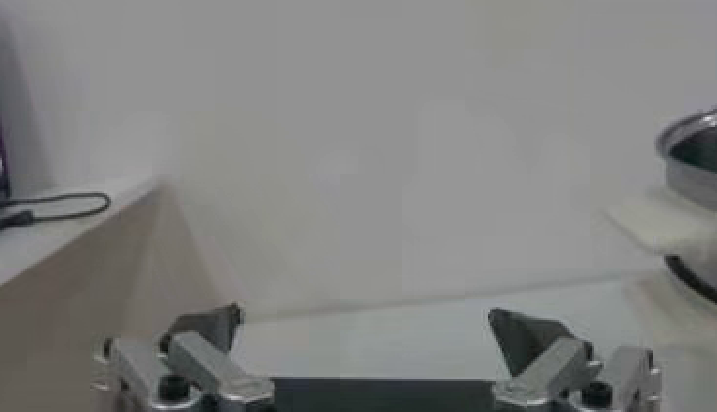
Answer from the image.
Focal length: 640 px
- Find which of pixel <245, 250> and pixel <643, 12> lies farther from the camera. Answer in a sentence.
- The farther one is pixel <245, 250>.
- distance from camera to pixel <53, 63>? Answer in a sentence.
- I'd say 75.4 cm.
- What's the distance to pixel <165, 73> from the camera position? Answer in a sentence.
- Its depth is about 73.9 cm.
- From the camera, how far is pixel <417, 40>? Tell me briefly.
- 69.5 cm.
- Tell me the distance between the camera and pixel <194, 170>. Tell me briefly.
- Maybe 76.4 cm.
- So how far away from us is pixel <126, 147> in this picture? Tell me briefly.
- 76.9 cm.
